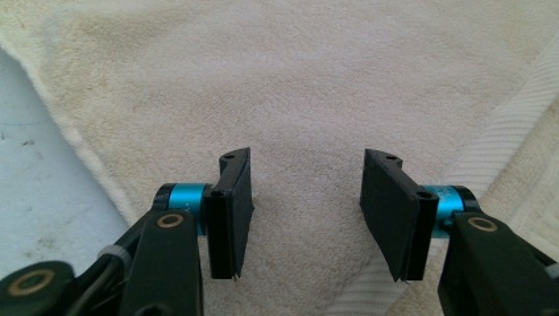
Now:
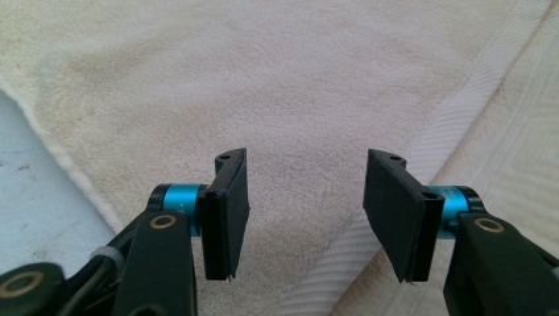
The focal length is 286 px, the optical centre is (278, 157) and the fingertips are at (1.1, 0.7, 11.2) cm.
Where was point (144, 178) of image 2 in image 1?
[162, 164]
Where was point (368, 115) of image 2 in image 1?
[414, 115]
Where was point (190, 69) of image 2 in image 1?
[216, 46]
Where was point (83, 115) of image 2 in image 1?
[94, 85]
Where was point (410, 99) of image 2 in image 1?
[461, 101]
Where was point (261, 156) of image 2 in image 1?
[295, 150]
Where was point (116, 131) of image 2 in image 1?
[132, 108]
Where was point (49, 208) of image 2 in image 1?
[56, 191]
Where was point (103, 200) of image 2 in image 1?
[115, 185]
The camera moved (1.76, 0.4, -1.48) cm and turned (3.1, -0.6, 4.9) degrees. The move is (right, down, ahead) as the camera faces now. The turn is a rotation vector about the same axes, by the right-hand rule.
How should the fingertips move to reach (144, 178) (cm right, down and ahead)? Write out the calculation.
In image 1: (162, 164)
Lens distortion: small
With the camera's turn undone = (162, 164) rotated by (-3.1, 0.6, -4.9) degrees = (167, 189)
Disparity in x = 167 - 144 = 23 px
Pixels from centre = 167 - 278 = -111 px
Depth = (focal length * move right - pixels from centre * move ahead) / disparity = (286 * 1.76 - (-111) * (-1.48)) / 23 = (503.36 - 164.28) / 23 = 339.08 / 23 = 14.7 cm
Right of the camera = (x - centre x) * depth / focal length = (144 - 278) * 14.7 / 286 = -6.9 cm
Down from the camera = (y - centre y) * depth / focal length = (178 - 157) * 14.7 / 286 = 1.1 cm
Offset = (right, down, depth) - fingertips = (-6.9, 1.1, 14.7) - (1.1, 0.7, 11.2) = (-8.0, 0.4, 3.5) cm
Would closing now pinch that exact spot? no
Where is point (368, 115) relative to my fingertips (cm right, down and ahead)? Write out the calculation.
In image 1: (414, 115)
Lens distortion: small
With the camera's turn undone = (414, 115) rotated by (-3.1, 0.6, -4.9) degrees = (413, 119)
Disparity in x = 413 - 368 = 45 px
Pixels from centre = 413 - 278 = 135 px
Depth = (focal length * move right - pixels from centre * move ahead) / disparity = (286 * 1.76 - 135 * (-1.48)) / 45 = (503.36 - (-199.8)) / 45 = 703.16 / 45 = 15.6 cm
Right of the camera = (x - centre x) * depth / focal length = (368 - 278) * 15.6 / 286 = 4.9 cm
Down from the camera = (y - centre y) * depth / focal length = (115 - 157) * 15.6 / 286 = -2.3 cm
Offset = (right, down, depth) - fingertips = (4.9, -2.3, 15.6) - (1.1, 0.7, 11.2) = (3.8, -3.0, 4.4) cm
Would closing now pinch that exact spot? no
